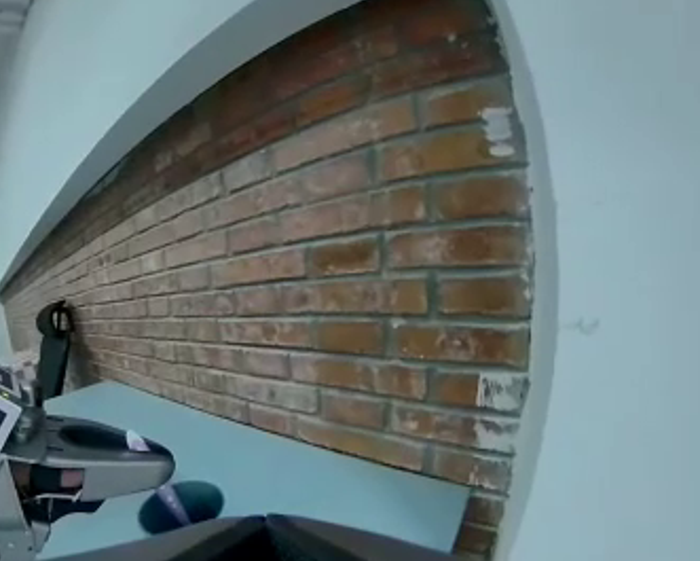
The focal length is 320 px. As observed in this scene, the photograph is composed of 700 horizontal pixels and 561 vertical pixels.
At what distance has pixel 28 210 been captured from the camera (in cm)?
92.2

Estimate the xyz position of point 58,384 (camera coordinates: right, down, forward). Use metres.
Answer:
(-1.081, 0.349, 0.829)

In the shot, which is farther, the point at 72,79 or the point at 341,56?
the point at 72,79

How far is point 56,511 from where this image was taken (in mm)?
119

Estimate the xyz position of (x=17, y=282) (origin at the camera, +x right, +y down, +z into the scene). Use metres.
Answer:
(-2.686, -0.138, 1.774)

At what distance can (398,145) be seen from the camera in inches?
16.36

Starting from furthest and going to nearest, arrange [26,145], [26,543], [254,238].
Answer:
[26,145]
[254,238]
[26,543]

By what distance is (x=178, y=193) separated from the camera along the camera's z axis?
62.2 centimetres

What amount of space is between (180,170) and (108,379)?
33.26 inches

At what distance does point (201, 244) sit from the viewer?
0.599m

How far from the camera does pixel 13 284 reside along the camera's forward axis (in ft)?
6.263

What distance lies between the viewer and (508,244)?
367 millimetres

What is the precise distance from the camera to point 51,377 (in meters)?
0.850

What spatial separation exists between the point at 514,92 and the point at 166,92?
1.683 feet

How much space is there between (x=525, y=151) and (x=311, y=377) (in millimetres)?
422

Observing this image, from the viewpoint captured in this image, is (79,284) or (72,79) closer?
(72,79)

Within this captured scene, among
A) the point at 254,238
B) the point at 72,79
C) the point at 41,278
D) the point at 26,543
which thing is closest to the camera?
the point at 26,543

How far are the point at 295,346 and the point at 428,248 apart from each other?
257mm

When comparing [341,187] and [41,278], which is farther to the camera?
[41,278]

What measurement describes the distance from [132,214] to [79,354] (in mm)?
868

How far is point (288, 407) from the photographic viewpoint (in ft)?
1.722

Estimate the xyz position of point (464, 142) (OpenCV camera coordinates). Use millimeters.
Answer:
(136, -162, 380)

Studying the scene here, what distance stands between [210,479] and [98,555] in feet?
1.563
